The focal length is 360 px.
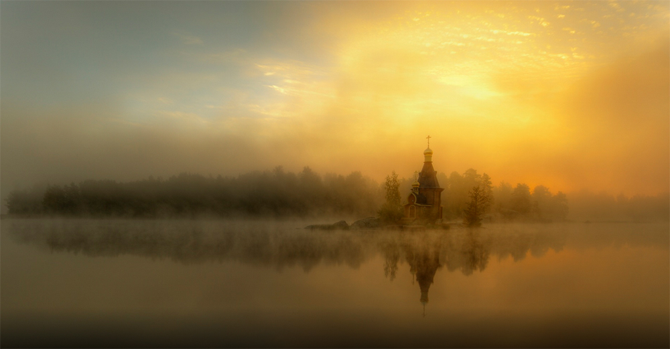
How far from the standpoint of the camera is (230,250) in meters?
25.7

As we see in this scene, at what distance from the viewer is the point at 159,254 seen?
2398 centimetres

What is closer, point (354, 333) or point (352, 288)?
point (354, 333)

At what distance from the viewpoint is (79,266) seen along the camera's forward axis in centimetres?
1972

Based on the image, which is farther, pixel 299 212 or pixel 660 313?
pixel 299 212

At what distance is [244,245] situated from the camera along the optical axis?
2866 cm

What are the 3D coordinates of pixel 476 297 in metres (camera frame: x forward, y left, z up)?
(12.88, -5.13, -4.46)

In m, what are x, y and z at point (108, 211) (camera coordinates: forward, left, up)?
(76.81, 48.82, -7.96)

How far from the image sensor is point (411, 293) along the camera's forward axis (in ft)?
43.3

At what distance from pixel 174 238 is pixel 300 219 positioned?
40040 millimetres

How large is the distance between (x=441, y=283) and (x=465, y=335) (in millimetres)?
5159

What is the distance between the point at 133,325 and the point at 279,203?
66.5 meters

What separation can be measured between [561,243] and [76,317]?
35.9m

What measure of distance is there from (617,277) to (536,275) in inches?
145

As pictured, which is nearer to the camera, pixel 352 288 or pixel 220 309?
pixel 220 309

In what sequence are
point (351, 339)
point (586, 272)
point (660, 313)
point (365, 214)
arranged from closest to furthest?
point (351, 339) < point (660, 313) < point (586, 272) < point (365, 214)

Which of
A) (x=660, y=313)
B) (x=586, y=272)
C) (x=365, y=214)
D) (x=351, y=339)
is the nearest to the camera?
(x=351, y=339)

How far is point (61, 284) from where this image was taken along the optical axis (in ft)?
49.9

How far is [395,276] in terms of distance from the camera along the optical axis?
627 inches

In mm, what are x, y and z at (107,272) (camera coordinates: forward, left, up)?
(17875, 11427, -4914)

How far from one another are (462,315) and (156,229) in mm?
45847

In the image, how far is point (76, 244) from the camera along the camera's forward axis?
29.5 meters

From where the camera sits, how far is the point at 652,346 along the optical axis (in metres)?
9.12
